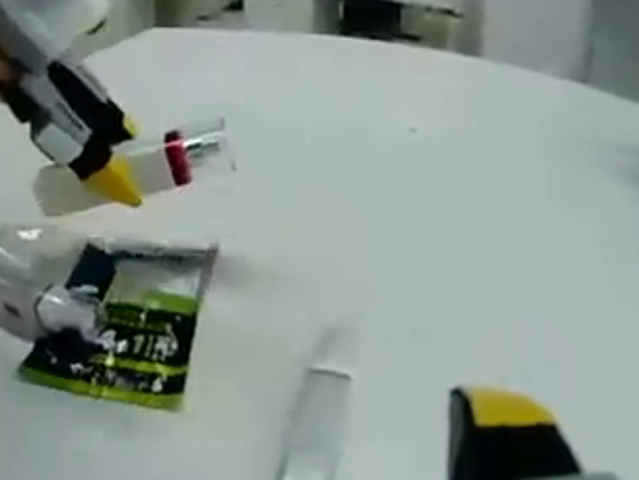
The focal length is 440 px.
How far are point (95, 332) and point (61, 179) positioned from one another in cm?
12.0

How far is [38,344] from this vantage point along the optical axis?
0.842 feet

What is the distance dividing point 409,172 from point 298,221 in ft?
0.545

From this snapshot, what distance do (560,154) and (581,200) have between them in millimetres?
133

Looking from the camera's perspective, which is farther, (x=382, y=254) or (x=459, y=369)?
(x=382, y=254)

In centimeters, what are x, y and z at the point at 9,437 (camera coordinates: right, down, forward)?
(-17.6, 12.7, 19.9)

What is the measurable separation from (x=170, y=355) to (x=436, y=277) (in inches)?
8.67

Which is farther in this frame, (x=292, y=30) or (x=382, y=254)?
(x=292, y=30)

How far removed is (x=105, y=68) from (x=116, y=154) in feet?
2.050

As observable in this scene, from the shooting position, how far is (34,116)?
0.740 ft

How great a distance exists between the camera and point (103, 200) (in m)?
0.304

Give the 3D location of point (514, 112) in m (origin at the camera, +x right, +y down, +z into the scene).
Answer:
(0.366, -0.215, 0.724)

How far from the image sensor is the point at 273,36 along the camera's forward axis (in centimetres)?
102.9

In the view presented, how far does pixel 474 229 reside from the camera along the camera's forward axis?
0.423 meters

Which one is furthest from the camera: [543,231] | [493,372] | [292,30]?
[292,30]

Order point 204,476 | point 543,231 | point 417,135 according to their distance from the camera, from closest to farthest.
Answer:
point 204,476, point 543,231, point 417,135

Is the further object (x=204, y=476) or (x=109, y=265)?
(x=109, y=265)

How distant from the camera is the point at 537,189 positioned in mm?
505

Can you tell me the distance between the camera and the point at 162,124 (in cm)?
55.8

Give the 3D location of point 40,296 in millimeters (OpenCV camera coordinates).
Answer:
(-187, 43, 257)

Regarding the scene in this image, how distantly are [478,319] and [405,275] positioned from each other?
7.3cm

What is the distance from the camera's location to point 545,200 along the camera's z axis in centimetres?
48.7

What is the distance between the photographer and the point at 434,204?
454mm
